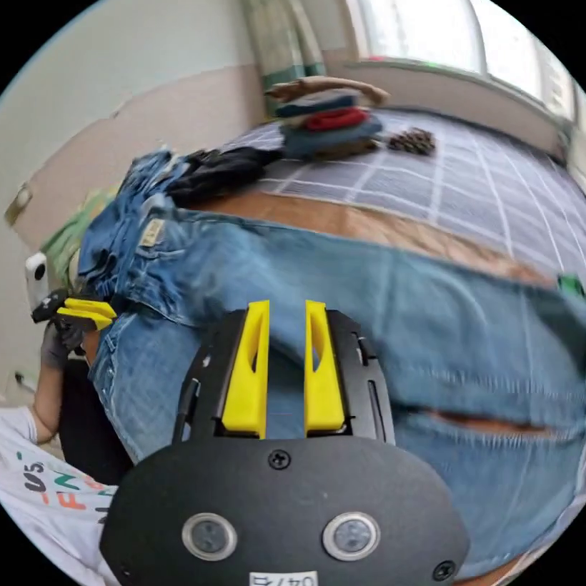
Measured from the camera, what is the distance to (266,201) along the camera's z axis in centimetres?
75.8

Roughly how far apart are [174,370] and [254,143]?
74.09 inches

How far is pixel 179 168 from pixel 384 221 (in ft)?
3.809

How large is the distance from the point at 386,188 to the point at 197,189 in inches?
33.06

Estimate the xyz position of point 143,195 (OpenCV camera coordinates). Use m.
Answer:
(-0.733, -0.492, 0.771)

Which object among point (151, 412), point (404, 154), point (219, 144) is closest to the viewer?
point (151, 412)

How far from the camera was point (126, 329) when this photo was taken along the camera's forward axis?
52.5 centimetres

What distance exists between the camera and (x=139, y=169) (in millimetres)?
804

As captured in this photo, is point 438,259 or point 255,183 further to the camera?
point 255,183

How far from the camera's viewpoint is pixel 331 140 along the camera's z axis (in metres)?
0.805

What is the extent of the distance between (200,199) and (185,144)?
4.481 ft

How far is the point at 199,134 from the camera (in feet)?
5.287

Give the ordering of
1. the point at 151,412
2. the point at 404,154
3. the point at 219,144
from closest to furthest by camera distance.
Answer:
the point at 151,412 → the point at 404,154 → the point at 219,144

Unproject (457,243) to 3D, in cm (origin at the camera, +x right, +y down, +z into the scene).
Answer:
(48.9, -15.6, 47.1)

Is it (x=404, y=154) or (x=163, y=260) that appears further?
(x=404, y=154)

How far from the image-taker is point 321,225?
610 millimetres

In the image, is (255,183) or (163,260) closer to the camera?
(163,260)

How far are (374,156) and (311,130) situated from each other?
34.1 cm

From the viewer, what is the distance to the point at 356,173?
767 millimetres

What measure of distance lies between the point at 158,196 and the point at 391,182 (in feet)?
3.417

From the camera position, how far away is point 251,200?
0.794 metres

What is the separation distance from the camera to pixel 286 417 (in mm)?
310

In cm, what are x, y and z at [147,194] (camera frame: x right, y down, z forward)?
(-72.6, -50.6, 78.8)
